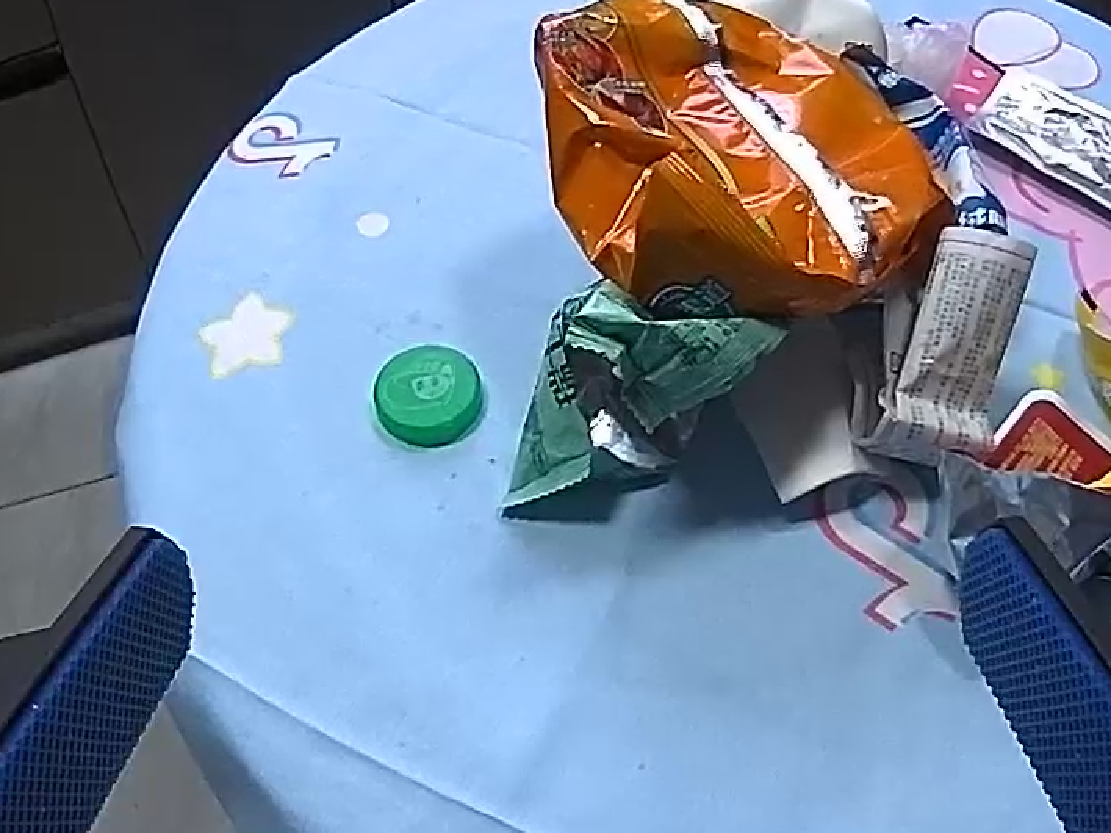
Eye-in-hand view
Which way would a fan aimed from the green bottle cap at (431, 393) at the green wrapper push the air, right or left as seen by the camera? right
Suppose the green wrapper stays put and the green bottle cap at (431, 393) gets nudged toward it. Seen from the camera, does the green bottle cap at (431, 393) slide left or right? right
